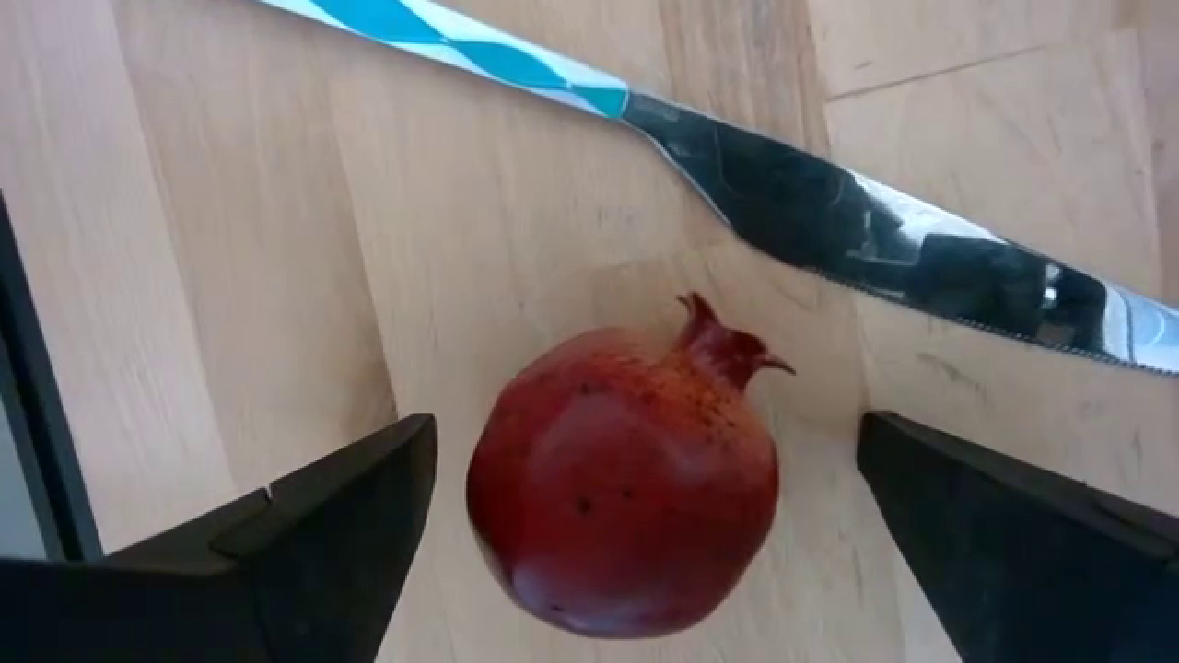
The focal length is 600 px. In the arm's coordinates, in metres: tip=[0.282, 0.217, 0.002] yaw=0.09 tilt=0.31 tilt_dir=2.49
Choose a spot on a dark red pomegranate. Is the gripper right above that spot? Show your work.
Dark red pomegranate: pixel (623, 472)
Spot straight below the gripper: (649, 436)
Offset right in the image: about 0.001 m
Offset up in the image: about 0.005 m, ignoring height (the point only appears below the landing spot because of the viewpoint)
Image right, in the arm's axes = (cos(yaw), sin(yaw)) = (cos(0.09), sin(0.09)) = (0.996, 0.090)
Image up, in the arm's axes = (-sin(yaw), cos(yaw)) = (-0.090, 0.996)
Move = offset right * image right + offset up * image up = 0.001 * (0.996, 0.090) + 0.005 * (-0.090, 0.996) = (0.001, 0.005) m
Goal = tip + move = (0.282, 0.217) + (0.001, 0.005) = (0.283, 0.222) m
Length of the move = sqrt(0.001^2 + 0.005^2) = 0.005 m
Lined up (within 0.02 m)? 0.005 < 0.02, so yes
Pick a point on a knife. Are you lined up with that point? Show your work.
Knife: pixel (817, 214)
Spot straight below the gripper: (649, 436)
Offset right in the image: about 0.027 m
Offset up in the image: about 0.040 m
Image right, in the arm's axes = (cos(yaw), sin(yaw)) = (cos(0.09), sin(0.09)) = (0.996, 0.090)
Image up, in the arm's axes = (-sin(yaw), cos(yaw)) = (-0.090, 0.996)
Move = offset right * image right + offset up * image up = 0.027 * (0.996, 0.090) + 0.040 * (-0.090, 0.996) = (0.023, 0.042) m
Goal = tip + move = (0.282, 0.217) + (0.023, 0.042) = (0.305, 0.259) m
Length of the move = sqrt(0.023^2 + 0.042^2) = 0.048 m
Lined up (within 0.02 m)? 0.048 >= 0.02, so no
